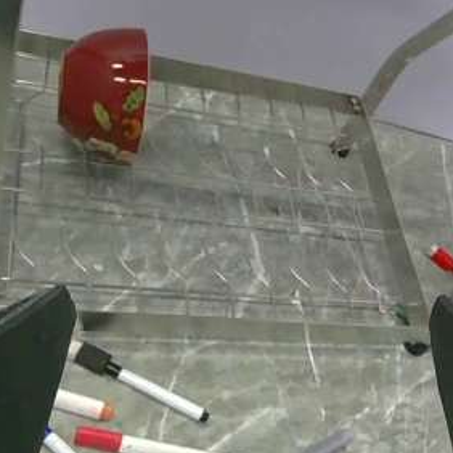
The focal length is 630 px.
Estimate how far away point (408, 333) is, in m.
0.581
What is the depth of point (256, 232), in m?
0.608
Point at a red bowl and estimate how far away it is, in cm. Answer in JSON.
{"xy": [105, 95], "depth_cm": 48.3}
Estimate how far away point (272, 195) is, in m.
0.651
